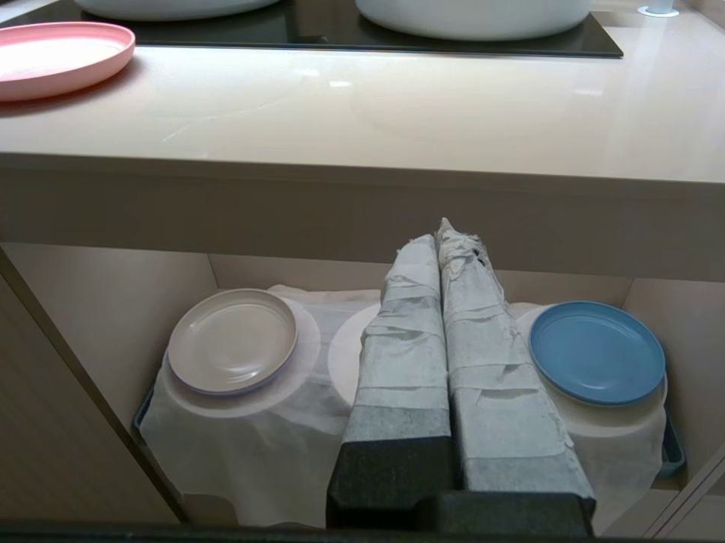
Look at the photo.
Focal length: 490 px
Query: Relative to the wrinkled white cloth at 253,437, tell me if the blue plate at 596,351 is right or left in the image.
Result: right
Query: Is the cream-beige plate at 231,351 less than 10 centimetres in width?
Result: no
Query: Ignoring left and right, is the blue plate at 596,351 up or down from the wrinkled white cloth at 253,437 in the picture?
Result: up
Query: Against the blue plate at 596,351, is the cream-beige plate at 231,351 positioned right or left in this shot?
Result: left
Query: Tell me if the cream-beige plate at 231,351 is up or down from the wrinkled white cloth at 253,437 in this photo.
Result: up
